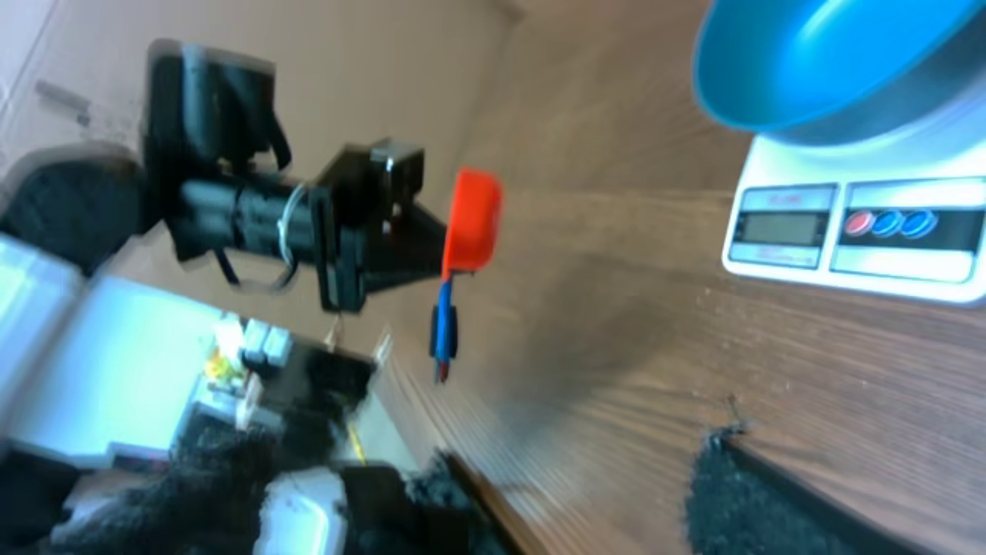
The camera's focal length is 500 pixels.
What would the orange scoop measure tip to tip?
Answer:
6.1 cm.
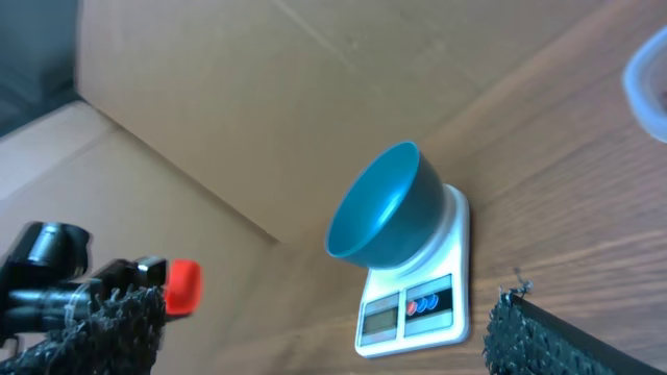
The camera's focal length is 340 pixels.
What would the round red scoop measure tip to tip?
Answer:
6.1 cm.
